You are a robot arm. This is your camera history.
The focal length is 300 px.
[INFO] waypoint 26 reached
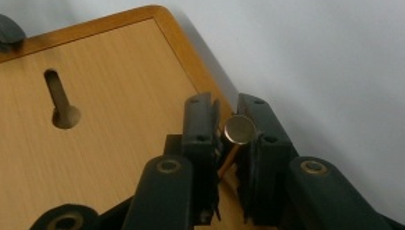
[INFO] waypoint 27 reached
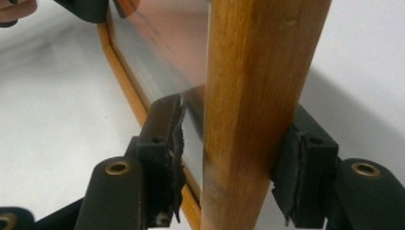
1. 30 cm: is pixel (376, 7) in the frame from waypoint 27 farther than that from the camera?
nope
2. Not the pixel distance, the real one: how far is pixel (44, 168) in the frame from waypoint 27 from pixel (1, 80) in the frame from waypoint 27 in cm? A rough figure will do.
13
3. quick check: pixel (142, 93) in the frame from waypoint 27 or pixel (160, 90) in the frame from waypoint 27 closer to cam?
pixel (160, 90) in the frame from waypoint 27
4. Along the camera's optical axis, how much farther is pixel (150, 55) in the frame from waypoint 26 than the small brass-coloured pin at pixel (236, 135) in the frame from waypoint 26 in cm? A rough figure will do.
6
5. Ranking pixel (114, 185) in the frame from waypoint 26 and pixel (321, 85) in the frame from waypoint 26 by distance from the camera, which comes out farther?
pixel (321, 85) in the frame from waypoint 26
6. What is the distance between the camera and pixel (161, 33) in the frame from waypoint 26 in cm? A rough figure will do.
15
